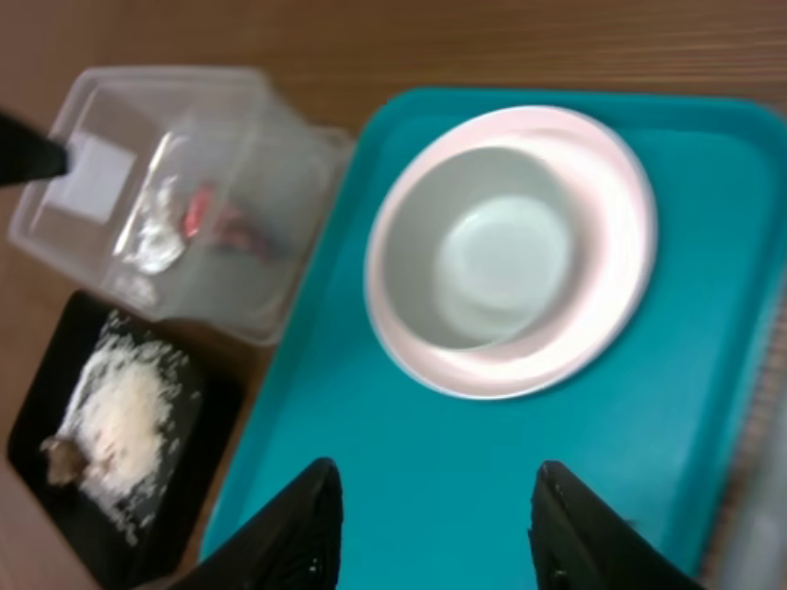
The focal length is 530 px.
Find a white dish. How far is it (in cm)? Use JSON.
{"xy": [582, 220], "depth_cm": 31.6}
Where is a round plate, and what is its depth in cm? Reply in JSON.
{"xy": [499, 371], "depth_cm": 31.6}
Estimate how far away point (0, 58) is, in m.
0.74
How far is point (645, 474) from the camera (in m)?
0.27
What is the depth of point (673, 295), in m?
0.28
